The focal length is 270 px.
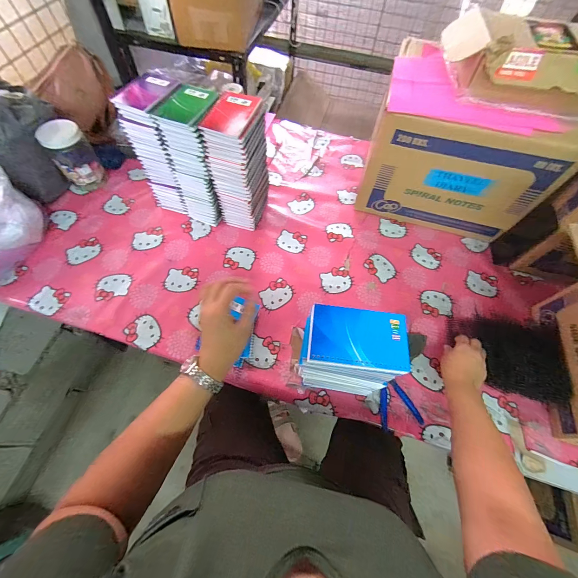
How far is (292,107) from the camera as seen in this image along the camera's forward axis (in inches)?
58.55

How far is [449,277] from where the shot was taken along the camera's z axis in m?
0.721

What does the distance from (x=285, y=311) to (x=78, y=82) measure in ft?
2.944

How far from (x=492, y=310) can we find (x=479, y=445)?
0.384m

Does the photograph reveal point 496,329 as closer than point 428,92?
No

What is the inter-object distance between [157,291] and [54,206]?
0.428 meters

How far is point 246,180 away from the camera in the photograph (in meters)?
0.608

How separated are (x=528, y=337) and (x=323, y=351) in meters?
0.537

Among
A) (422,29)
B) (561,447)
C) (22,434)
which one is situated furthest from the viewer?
(422,29)

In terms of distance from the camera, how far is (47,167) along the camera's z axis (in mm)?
730

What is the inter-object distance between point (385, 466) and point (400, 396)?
14.1 cm

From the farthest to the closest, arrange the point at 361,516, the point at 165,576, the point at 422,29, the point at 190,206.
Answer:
the point at 422,29, the point at 190,206, the point at 361,516, the point at 165,576

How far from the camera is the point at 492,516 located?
317 millimetres

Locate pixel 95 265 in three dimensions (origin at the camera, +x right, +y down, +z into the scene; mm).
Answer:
(-488, -60, 685)

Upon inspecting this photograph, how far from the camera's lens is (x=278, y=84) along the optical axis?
4.262 feet

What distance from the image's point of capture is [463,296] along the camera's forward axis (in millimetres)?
692

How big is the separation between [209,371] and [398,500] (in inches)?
17.77

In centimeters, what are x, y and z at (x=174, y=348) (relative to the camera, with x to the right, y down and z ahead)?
(-25.2, 13.1, 60.1)

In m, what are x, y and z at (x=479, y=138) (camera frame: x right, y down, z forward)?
(0.398, -0.315, 0.568)

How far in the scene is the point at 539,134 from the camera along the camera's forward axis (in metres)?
0.543

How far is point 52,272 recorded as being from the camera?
2.177 feet

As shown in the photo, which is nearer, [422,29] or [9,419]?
[9,419]
